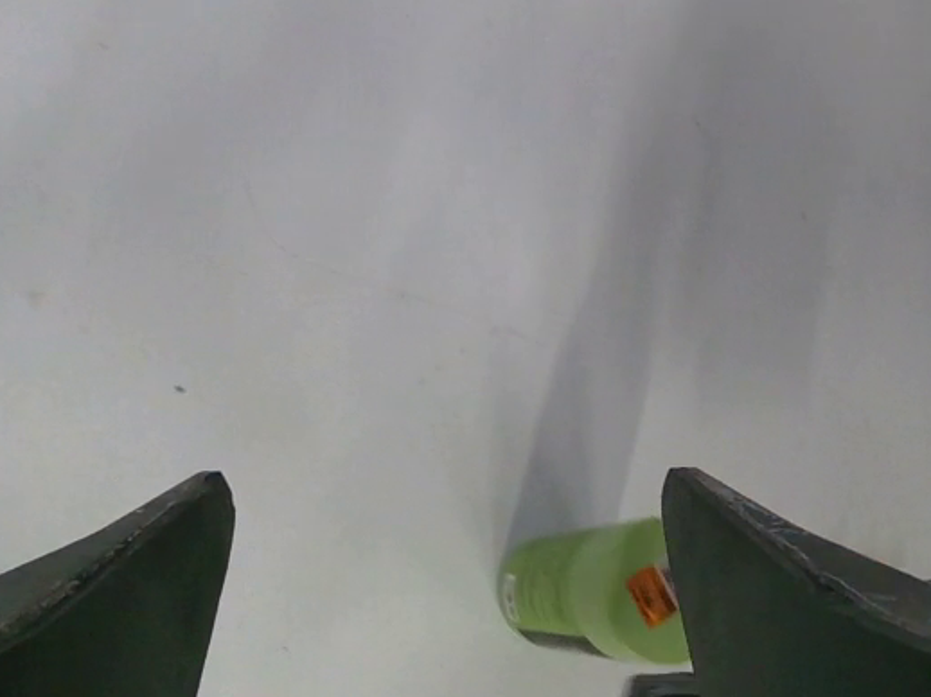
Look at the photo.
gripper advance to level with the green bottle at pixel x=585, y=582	1.7 in.
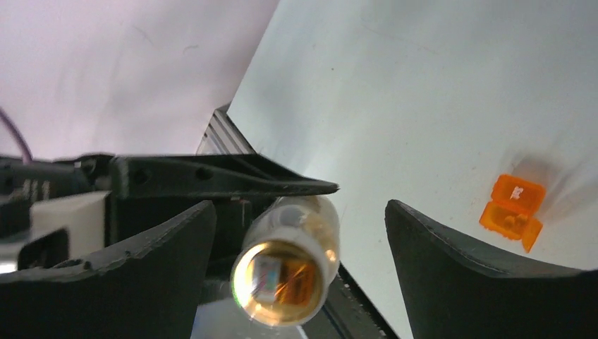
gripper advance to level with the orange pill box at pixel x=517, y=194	3.4 in.
